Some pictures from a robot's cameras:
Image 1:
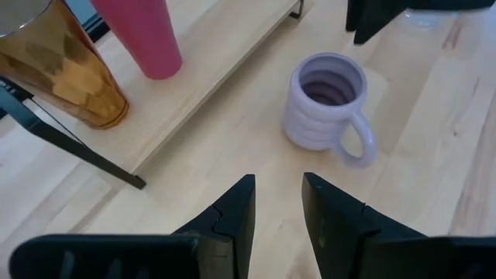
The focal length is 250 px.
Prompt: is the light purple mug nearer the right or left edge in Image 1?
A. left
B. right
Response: B. right

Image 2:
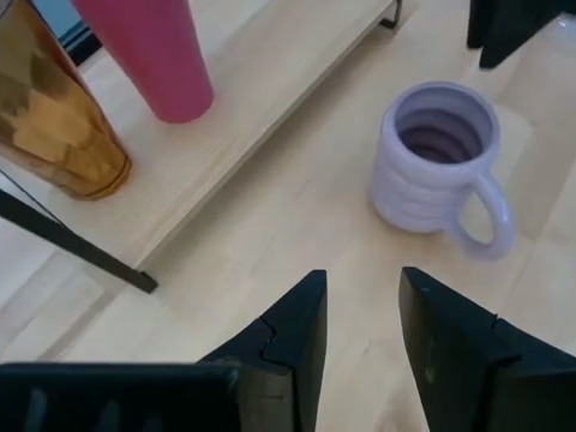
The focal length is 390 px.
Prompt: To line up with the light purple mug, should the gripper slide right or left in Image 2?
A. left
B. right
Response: B. right

